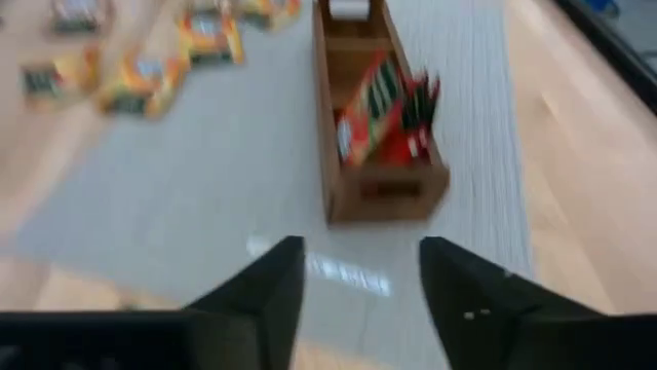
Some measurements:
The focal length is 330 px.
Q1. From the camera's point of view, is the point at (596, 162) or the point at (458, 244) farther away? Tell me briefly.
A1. The point at (596, 162).

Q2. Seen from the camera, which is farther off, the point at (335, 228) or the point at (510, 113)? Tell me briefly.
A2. I'd go with the point at (510, 113).

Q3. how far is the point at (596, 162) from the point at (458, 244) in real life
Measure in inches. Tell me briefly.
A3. approx 7 in

